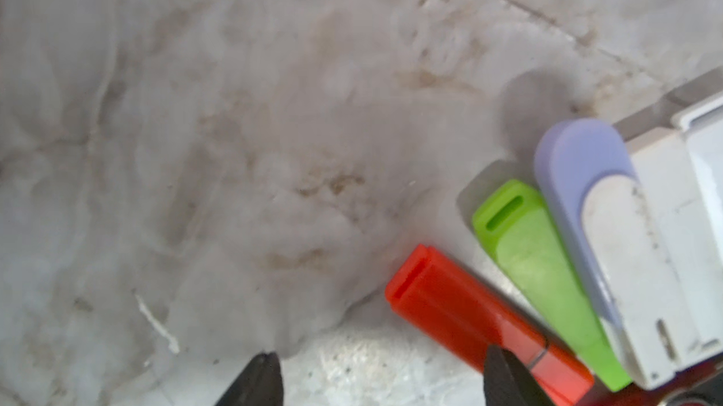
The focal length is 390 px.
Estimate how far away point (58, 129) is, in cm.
8.2
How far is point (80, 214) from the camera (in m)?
0.085
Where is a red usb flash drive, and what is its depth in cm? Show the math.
Location: (434, 292)
Edge pixels: (400, 268), (577, 400)
Size in the image = √((577 − 400)² + (400 − 268)²) = 221 px
Physical size ≈ 5.4 cm
Distance = focal length × physical size / size in the image = 390 × 5.4 / 221 = 9.5 cm
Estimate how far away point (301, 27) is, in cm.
8.0
